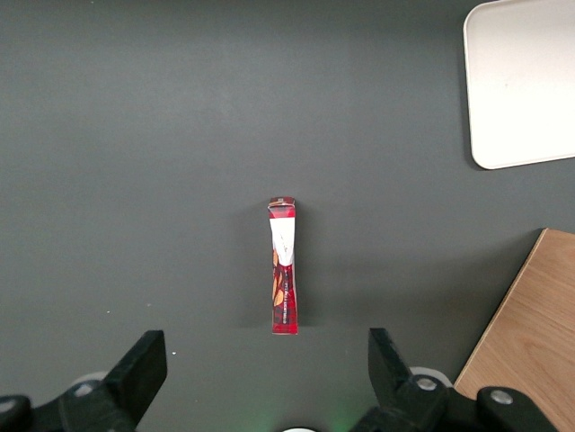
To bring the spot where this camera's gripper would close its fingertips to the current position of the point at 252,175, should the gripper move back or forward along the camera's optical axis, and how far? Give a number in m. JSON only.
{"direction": "forward", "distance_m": 0.460}

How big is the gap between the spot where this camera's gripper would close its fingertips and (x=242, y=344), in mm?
556

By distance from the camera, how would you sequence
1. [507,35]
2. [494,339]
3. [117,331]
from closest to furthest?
[507,35] < [494,339] < [117,331]

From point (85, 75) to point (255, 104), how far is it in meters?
0.30

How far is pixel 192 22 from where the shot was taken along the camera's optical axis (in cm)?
58.2

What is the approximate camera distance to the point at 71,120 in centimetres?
61.5

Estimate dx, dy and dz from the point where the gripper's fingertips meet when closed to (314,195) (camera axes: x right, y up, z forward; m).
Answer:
(0.056, 0.097, 0.462)

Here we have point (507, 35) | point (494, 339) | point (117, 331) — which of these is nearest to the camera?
point (507, 35)

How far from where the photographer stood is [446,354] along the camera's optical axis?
2.196ft

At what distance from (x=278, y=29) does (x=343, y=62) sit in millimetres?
123

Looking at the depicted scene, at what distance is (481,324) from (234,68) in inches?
25.50

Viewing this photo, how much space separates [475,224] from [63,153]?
75.5 cm

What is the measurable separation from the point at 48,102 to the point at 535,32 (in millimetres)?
834

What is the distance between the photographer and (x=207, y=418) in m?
0.71

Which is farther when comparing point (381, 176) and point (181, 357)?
point (181, 357)

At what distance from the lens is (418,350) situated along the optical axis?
26.39 inches

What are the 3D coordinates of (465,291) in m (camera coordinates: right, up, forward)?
(0.328, -0.131, 0.647)

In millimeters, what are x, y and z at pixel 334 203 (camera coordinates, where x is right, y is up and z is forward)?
(80, 30, 627)

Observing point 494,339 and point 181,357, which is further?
point 181,357

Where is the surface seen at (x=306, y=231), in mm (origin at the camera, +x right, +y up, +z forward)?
(30, -20, 637)

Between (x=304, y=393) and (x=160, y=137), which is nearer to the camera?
(x=160, y=137)

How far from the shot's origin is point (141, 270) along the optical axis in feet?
2.17

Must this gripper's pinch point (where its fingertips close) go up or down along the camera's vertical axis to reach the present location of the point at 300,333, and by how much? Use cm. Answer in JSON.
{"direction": "down", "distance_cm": 16.5}

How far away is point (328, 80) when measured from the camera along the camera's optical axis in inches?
23.28

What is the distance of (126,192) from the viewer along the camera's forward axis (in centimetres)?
63.5

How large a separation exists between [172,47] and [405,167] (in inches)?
17.75

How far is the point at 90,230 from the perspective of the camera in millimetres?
649
